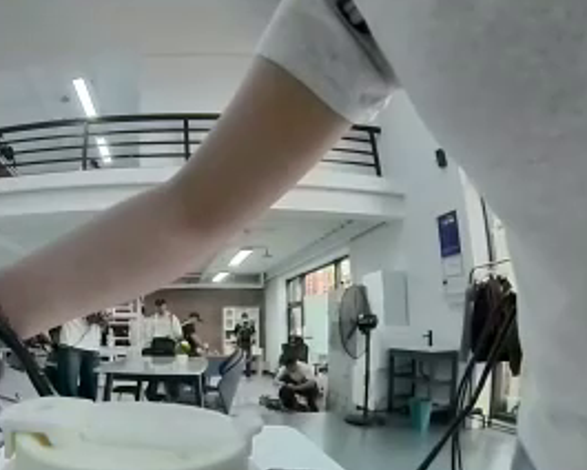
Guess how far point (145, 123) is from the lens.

~4307 millimetres.

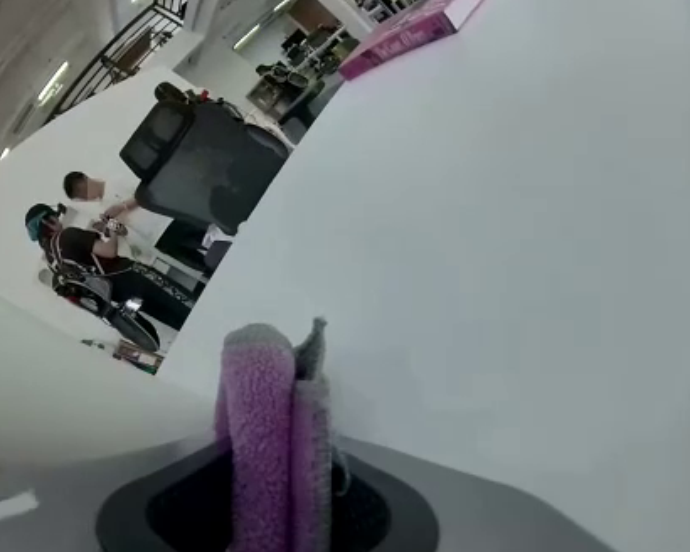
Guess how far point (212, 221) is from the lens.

~869 millimetres.

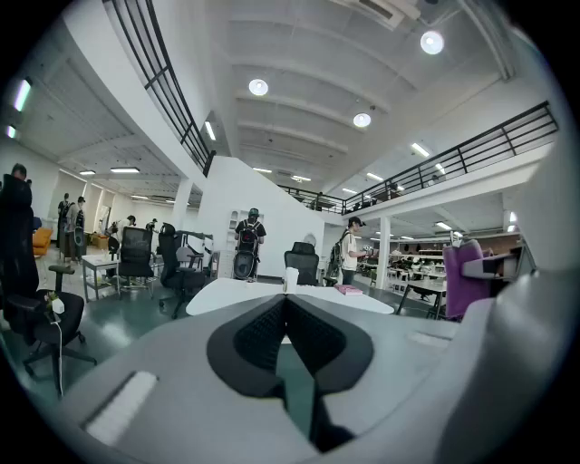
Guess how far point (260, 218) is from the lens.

~3912 millimetres.

